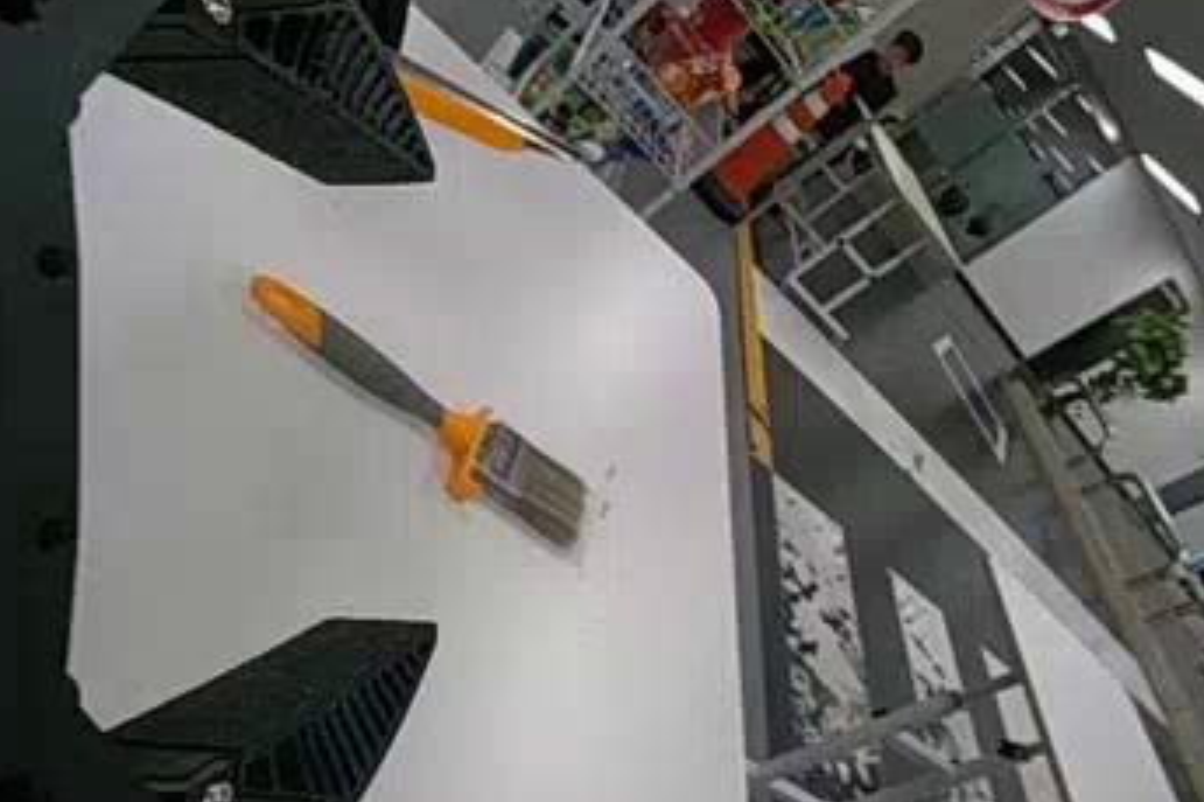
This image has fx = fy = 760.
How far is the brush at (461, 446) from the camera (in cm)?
41.8
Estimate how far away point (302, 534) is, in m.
0.346
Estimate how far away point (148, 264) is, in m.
0.358
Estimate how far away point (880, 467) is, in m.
3.468
